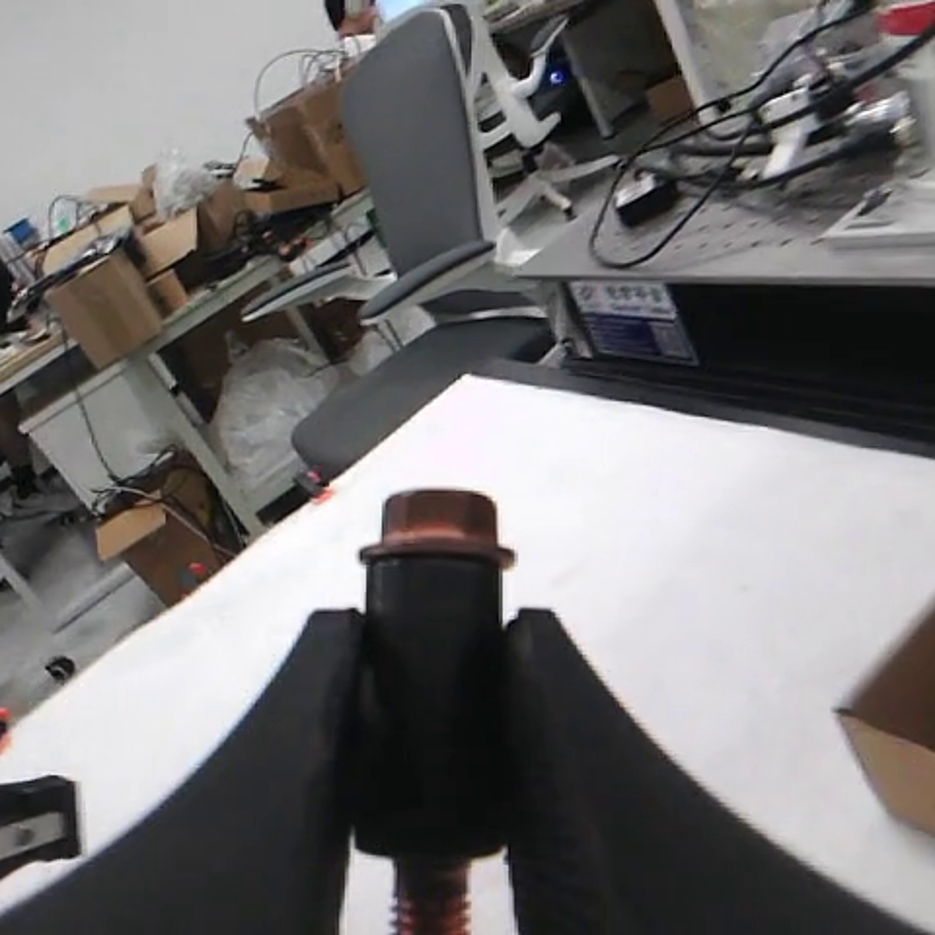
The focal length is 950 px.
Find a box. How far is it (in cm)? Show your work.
Pixel: (106, 306)
Edges: (83, 271), (132, 349)
Span in pixels = √((132 - 83)² + (349 - 271)²) = 92 px
True span ≈ 17.3 cm
Distance = focal length · true span / span in pixels = 950 · 17.3 / 92 = 178.6 cm
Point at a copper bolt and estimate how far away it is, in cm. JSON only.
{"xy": [421, 521], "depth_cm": 11.3}
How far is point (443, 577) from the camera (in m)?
0.109
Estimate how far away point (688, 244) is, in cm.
67.8
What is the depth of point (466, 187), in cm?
132.7
